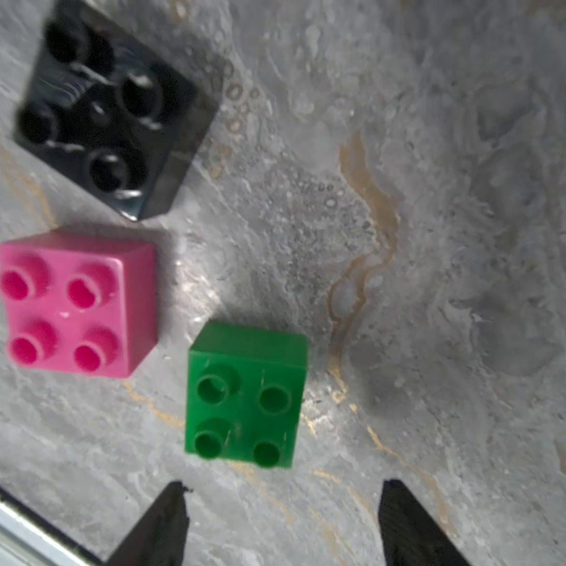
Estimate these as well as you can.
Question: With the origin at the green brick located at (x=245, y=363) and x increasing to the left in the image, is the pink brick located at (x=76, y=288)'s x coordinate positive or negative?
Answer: positive

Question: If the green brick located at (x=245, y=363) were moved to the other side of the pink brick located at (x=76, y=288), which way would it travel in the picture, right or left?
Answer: left

